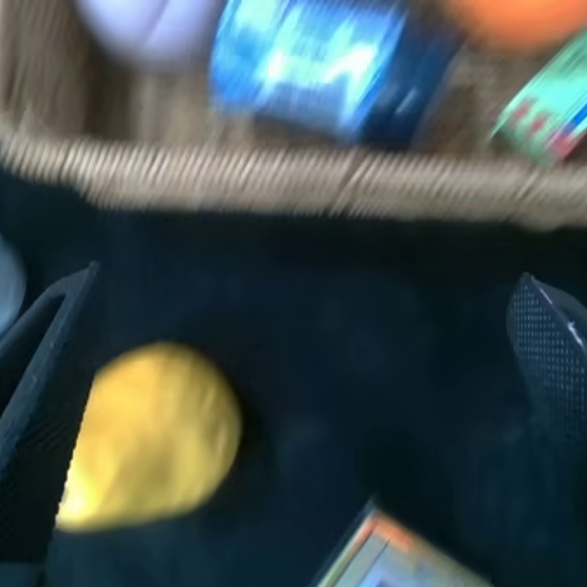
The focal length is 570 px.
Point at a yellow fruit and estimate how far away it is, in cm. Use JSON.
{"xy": [158, 436], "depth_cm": 20.6}
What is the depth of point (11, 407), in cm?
8.8
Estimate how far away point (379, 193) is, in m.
0.197
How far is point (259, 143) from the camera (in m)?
0.249
